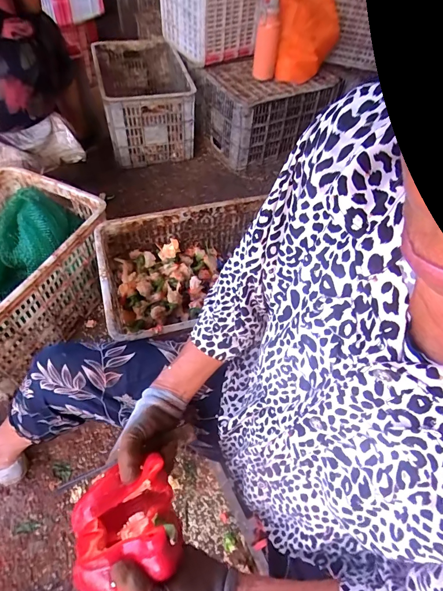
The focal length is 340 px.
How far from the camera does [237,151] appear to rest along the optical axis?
141.6cm

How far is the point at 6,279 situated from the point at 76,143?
1.805ft

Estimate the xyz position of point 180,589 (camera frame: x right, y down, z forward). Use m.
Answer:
(-0.042, 0.296, 0.347)

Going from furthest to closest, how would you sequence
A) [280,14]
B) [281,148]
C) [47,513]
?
[281,148] > [280,14] > [47,513]

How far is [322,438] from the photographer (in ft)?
0.96

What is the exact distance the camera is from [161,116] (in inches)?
53.27

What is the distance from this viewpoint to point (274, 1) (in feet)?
3.94

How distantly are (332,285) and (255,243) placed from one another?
0.12m

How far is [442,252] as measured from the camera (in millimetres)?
100

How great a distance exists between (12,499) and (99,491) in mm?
537

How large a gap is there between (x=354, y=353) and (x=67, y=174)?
1393 mm

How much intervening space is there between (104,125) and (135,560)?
1.75 m

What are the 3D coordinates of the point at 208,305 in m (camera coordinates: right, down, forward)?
(-0.018, 0.014, 0.490)

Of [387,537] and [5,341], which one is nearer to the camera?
[387,537]

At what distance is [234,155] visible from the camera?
143.7 cm

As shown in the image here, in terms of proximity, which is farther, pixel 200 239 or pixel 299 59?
pixel 299 59

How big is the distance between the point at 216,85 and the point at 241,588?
61.04 inches

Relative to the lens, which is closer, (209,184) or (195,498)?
(195,498)

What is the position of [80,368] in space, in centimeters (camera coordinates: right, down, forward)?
(-21.2, 10.9, 51.6)

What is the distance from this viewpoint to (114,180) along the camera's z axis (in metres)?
1.49

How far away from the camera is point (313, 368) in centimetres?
30.0

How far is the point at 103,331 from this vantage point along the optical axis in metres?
0.99

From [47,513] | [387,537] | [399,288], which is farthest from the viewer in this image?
[47,513]
